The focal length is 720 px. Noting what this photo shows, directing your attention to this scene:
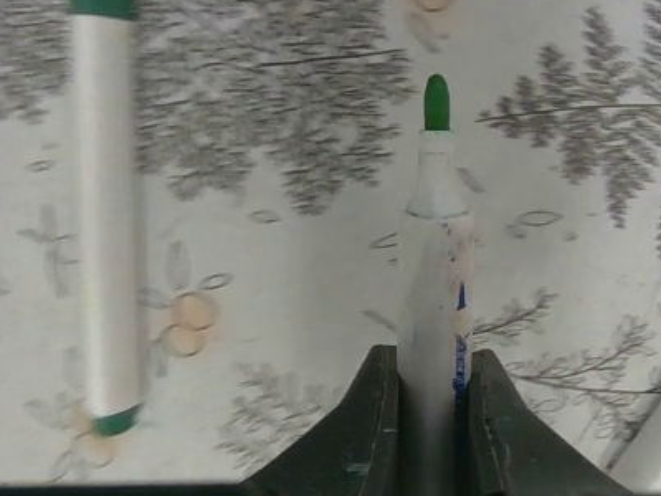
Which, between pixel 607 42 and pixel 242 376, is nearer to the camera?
pixel 607 42

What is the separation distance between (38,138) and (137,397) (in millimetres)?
64

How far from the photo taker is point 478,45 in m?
0.152

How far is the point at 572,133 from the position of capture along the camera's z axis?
0.153 m

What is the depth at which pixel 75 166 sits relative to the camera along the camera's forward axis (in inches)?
6.64

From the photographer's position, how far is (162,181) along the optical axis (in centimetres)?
16.8

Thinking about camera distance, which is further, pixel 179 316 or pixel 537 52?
pixel 179 316

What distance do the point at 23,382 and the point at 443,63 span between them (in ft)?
0.409

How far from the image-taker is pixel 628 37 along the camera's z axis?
0.147 metres

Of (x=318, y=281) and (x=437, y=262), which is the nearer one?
(x=437, y=262)

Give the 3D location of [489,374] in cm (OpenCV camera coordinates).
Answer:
(2.8, 2.2, 12.1)

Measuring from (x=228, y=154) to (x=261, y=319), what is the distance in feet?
0.127

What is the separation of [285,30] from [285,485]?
10.6 centimetres

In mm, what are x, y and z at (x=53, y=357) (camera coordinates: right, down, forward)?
(-65, 26, 180)

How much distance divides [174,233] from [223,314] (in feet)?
0.071

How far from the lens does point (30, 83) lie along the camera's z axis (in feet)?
0.544

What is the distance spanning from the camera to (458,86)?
15.4cm

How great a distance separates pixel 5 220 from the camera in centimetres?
17.4

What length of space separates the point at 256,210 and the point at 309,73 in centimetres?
3.3

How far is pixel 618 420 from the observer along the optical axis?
0.166 metres

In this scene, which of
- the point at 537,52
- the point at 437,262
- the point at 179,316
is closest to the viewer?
the point at 437,262

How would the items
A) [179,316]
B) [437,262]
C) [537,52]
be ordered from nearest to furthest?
[437,262], [537,52], [179,316]

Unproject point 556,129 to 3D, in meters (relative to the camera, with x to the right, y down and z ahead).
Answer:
(0.050, -0.026, 0.153)
